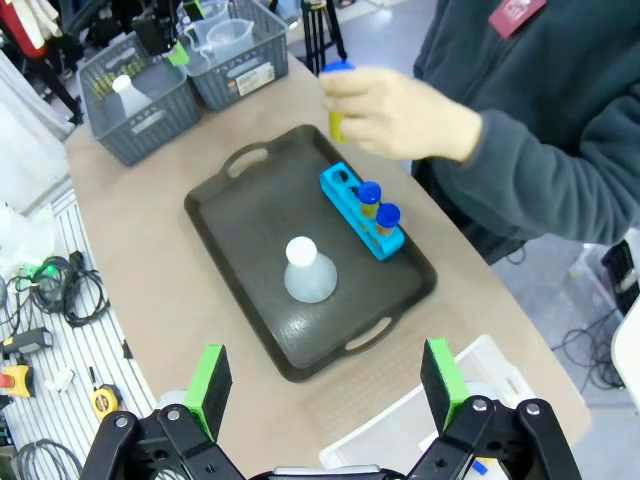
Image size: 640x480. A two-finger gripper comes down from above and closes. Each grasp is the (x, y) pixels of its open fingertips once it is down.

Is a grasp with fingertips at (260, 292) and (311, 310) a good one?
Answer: No

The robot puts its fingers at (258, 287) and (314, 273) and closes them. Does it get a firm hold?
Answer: No

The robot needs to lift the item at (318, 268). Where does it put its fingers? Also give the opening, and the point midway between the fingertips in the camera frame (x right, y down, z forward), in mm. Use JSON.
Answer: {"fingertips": [[277, 271], [331, 251]], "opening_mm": 76, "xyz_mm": [-21, 20, 477]}

